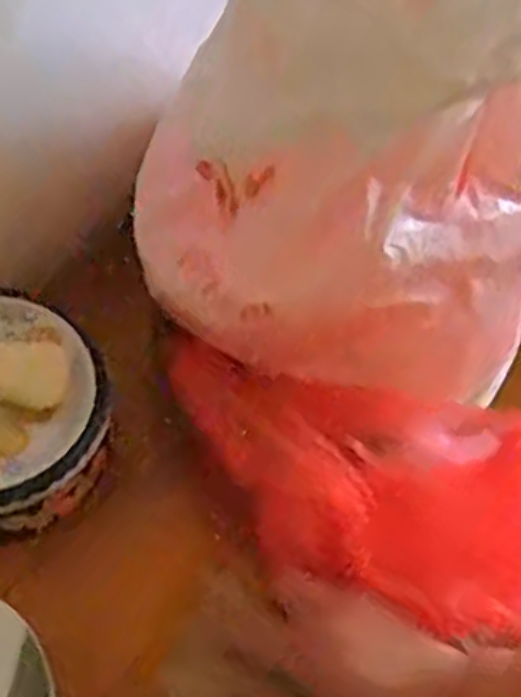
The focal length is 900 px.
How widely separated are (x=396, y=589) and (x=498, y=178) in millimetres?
230

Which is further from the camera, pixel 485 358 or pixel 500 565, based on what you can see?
pixel 485 358

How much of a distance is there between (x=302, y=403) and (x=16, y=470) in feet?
0.555

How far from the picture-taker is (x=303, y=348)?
1.683ft

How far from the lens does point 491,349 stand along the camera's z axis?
55.4cm

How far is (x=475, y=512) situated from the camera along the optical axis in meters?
0.485

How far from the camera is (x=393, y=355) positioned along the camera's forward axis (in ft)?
1.694

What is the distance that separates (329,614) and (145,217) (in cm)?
24.2

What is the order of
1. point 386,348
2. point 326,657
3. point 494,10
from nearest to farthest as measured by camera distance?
point 494,10 → point 326,657 → point 386,348

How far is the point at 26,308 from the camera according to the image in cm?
56.1

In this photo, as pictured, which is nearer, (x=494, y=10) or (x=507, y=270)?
(x=494, y=10)

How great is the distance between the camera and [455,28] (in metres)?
0.406

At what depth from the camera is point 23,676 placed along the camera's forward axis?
1.471ft

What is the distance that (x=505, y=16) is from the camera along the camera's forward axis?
39.5 cm

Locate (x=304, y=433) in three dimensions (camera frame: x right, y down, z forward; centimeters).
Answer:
(2.6, 5.0, 52.9)

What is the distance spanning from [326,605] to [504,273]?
8.34 inches

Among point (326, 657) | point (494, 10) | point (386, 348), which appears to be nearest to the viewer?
point (494, 10)

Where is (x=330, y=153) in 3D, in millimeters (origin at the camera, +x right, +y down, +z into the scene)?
(34, -93, 447)

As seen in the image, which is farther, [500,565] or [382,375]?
[382,375]

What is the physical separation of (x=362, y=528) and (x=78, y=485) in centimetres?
17.0

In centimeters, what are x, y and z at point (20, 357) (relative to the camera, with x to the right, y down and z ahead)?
(-14.3, 0.5, 53.6)

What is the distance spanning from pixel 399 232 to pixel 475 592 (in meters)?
0.193

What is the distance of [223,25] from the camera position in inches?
17.01
